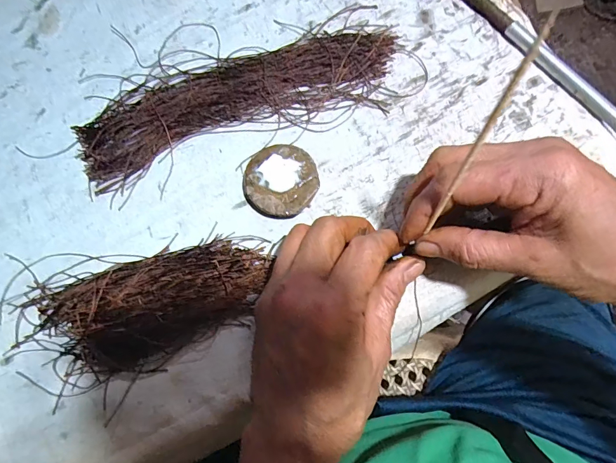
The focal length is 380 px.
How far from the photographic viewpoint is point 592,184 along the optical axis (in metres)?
0.160

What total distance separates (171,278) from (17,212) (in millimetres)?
128

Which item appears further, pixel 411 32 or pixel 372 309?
pixel 411 32

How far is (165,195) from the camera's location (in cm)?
26.3

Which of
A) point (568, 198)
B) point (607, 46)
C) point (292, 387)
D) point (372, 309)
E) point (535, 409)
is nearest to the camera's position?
point (568, 198)

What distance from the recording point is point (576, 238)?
0.539 ft

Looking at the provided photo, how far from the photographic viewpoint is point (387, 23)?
11.08 inches

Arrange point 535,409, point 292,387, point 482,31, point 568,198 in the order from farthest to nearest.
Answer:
point 535,409 → point 482,31 → point 292,387 → point 568,198

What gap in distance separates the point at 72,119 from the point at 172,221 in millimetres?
118

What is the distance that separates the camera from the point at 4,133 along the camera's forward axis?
28.6 centimetres

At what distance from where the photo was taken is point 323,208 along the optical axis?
0.253 meters

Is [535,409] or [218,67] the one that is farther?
[535,409]

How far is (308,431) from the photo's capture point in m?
0.184

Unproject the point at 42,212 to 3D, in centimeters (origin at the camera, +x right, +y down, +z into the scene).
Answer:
(-18.6, -1.4, 26.7)

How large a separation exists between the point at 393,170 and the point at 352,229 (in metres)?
0.066

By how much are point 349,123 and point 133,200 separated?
0.161m

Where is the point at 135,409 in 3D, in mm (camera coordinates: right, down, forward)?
(-104, 108, 229)

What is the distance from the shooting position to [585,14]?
3.063 ft

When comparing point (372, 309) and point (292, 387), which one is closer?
point (292, 387)

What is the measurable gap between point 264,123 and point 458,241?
0.510 feet

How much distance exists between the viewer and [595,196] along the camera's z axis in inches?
6.29

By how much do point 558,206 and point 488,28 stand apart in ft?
0.569

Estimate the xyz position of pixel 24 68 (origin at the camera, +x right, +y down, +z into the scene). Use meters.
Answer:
(-0.223, -0.128, 0.298)
